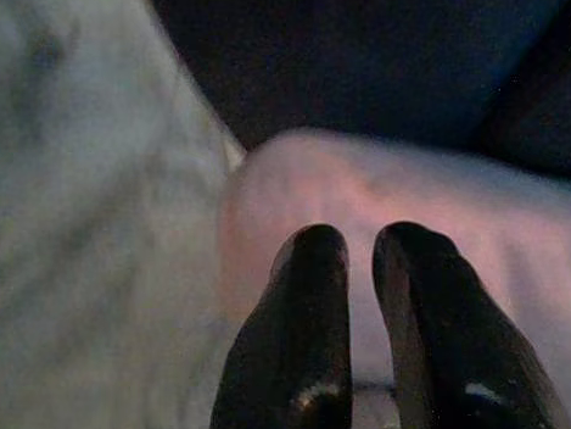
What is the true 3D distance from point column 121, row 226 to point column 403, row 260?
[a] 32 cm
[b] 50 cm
b
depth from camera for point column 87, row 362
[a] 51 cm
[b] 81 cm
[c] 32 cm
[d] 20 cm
a
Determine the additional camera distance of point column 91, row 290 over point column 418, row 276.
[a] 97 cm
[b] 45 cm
b
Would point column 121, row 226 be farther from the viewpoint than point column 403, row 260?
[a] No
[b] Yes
b
